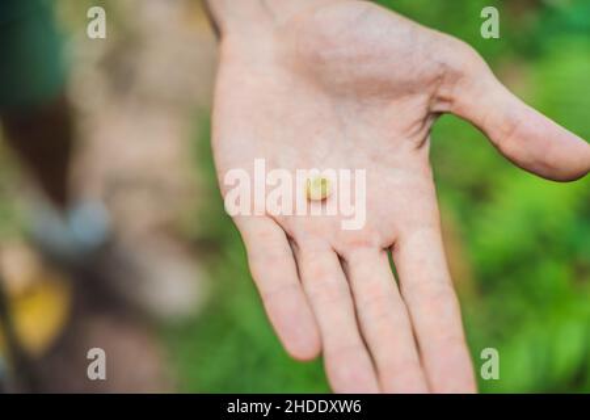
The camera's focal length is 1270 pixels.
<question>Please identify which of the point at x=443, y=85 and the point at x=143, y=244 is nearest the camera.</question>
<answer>The closer one is the point at x=443, y=85.</answer>
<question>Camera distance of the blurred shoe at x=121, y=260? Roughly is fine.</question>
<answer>Around 1.7m.</answer>
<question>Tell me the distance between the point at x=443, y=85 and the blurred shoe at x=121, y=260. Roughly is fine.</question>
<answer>Straight line: 0.6m.</answer>
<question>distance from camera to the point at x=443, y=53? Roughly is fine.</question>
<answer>It's roughly 1.2m from the lens.</answer>
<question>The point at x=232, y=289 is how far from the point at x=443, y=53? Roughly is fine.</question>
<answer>Looks like 0.5m.</answer>
